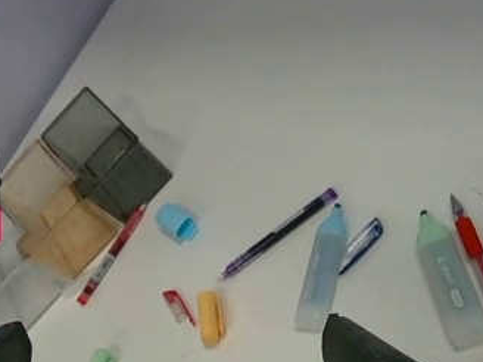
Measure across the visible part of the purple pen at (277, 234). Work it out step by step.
True span: about 11.7 cm
Opposite edges: (220, 278), (335, 191)
Span in pixels = sqrt((335 - 220)^2 + (278 - 191)^2) = 144 px
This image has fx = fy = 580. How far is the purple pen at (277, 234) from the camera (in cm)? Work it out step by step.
Depth = focal length * true span / span in pixels = 580 * 11.7 / 144 = 47.1 cm
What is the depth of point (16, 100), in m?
0.841
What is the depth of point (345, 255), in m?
0.429
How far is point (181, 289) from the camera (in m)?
0.514
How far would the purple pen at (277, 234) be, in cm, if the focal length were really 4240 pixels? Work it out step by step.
Depth = focal length * true span / span in pixels = 4240 * 11.7 / 144 = 344.5 cm
